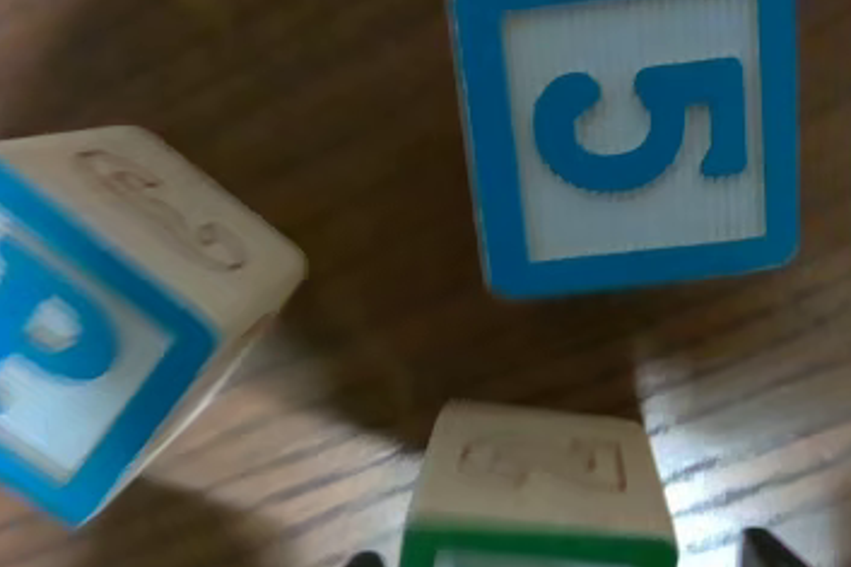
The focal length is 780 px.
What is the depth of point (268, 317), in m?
0.10
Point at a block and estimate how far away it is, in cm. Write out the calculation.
Location: (628, 39)
Endpoints: (466, 136), (796, 95)
Span in pixels = sqrt((796 - 466)^2 + (136 - 95)^2) = 333 px
Actual span: about 3.0 cm
Distance = focal length * actual span / span in pixels = 780 * 3.0 / 333 = 7.0 cm
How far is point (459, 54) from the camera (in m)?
0.07
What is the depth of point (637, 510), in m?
0.09
